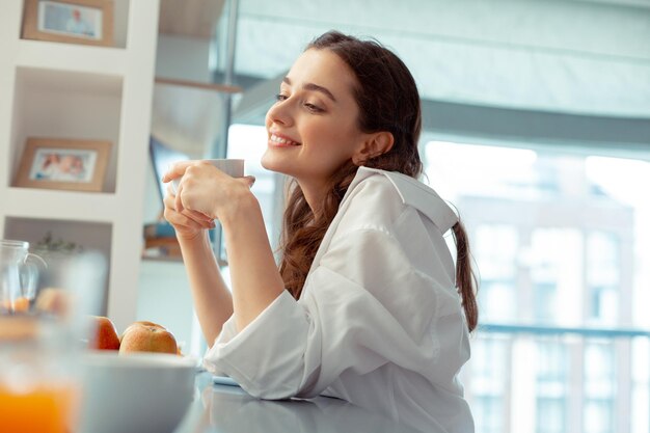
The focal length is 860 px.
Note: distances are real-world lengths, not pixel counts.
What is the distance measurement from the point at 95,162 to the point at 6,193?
294 millimetres

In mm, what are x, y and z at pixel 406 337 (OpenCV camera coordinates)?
(100, 150, 1062)

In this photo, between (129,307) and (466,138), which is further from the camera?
(466,138)

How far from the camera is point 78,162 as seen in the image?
2812 millimetres

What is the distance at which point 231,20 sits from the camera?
3211 millimetres

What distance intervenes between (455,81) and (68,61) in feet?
7.73

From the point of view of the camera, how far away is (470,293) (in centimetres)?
152

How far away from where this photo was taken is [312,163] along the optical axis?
4.81 ft

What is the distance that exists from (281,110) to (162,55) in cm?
208

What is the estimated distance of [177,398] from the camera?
1.86ft

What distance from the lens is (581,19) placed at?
4.65 m

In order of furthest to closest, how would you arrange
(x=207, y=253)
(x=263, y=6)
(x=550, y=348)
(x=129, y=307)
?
(x=550, y=348) > (x=263, y=6) > (x=129, y=307) > (x=207, y=253)

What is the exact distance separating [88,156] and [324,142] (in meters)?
1.55

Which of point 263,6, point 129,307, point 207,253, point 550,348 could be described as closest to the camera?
point 207,253

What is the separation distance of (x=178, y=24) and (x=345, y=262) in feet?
7.88

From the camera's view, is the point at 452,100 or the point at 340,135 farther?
the point at 452,100

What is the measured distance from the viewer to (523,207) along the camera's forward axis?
20.4 ft

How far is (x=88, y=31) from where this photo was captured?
285cm

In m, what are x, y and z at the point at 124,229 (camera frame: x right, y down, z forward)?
(-0.63, 0.04, 2.70)

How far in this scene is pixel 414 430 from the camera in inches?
33.1

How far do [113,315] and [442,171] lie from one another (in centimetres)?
293

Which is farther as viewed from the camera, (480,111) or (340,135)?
(480,111)

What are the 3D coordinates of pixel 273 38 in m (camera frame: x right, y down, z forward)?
(-0.26, -0.90, 4.38)
